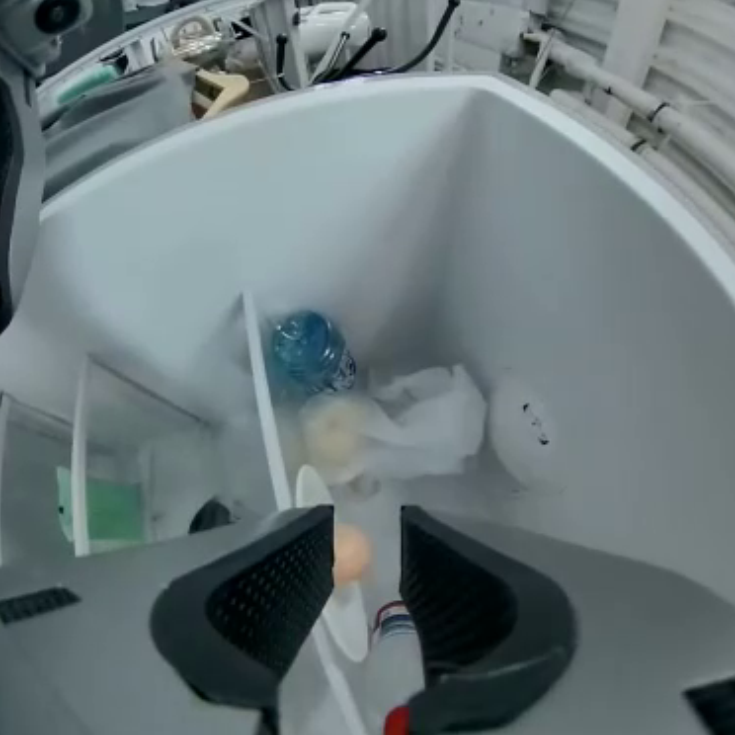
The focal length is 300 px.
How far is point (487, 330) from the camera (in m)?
0.280
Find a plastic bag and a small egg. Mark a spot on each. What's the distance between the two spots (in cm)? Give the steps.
Plastic bag: pixel (415, 425), depth: about 29.2 cm
Small egg: pixel (350, 542), depth: about 20.0 cm
Gap in the image plane: about 9.4 cm
Depth gap = 29.2 - 20.0 = 9.2 cm
Distance = sqrt(gap in the image plane^2 + depth gap^2) = sqrt(9.4^2 + 9.2^2) = 13.2 cm
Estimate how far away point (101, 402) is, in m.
0.332
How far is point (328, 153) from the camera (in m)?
0.186
